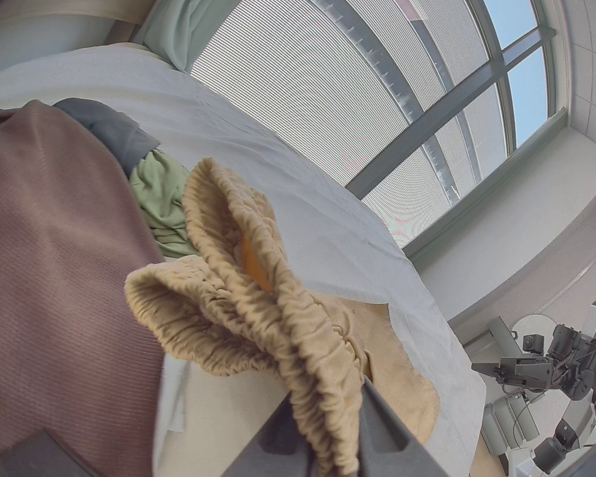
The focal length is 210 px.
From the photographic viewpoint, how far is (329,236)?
524mm

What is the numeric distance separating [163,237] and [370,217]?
1240 millimetres

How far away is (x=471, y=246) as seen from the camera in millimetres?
1587

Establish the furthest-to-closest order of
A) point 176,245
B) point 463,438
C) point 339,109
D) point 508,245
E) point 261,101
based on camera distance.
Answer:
point 508,245 > point 339,109 > point 261,101 > point 463,438 > point 176,245

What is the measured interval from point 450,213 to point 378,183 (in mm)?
945

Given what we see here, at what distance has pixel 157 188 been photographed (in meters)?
0.19

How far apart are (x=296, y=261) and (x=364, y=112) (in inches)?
49.93

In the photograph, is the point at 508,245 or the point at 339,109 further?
the point at 508,245

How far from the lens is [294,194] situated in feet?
1.81

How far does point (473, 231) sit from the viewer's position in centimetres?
160.5

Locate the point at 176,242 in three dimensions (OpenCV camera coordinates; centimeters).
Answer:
(-12.2, 0.2, 19.6)

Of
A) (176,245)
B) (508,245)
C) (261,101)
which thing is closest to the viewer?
(176,245)

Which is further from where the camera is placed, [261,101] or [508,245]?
[508,245]

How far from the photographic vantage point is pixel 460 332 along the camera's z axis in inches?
70.40

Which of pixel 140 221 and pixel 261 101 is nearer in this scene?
pixel 140 221

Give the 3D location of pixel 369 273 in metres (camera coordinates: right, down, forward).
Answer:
(0.193, 0.093, 0.534)

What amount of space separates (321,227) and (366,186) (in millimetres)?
1090

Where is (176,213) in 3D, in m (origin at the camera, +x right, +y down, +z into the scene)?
(-0.123, -0.027, 0.200)

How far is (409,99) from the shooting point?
116.3 centimetres

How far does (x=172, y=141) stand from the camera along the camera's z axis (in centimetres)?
31.9

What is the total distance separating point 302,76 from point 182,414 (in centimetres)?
130.6

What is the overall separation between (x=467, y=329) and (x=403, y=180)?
1.87 meters

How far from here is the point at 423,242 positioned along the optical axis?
1865 millimetres
